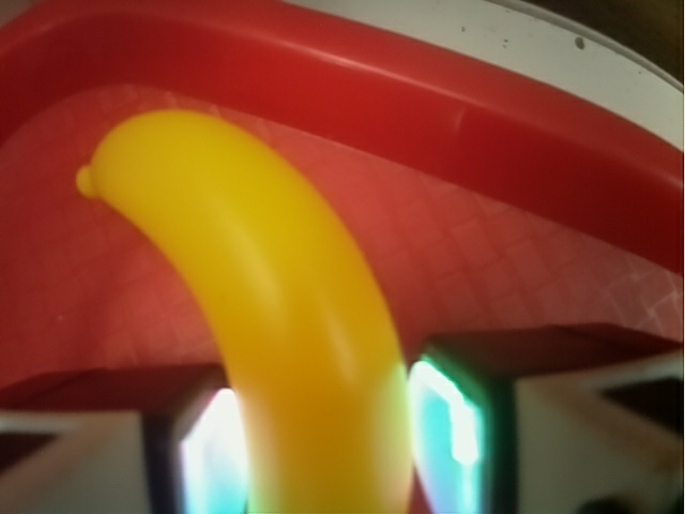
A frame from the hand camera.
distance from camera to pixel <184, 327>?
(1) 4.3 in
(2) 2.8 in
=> (2)
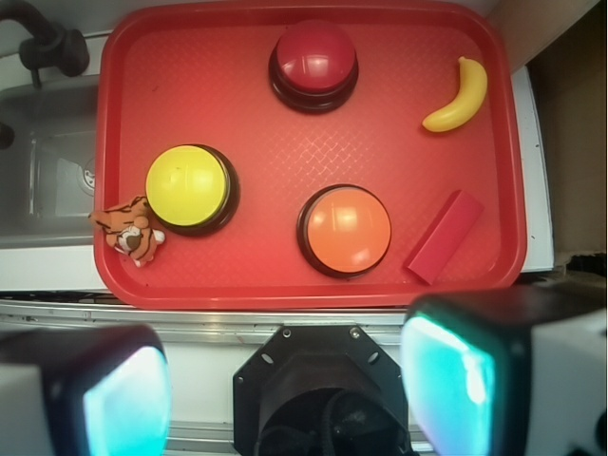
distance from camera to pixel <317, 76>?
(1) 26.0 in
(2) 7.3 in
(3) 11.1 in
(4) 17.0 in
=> (3)
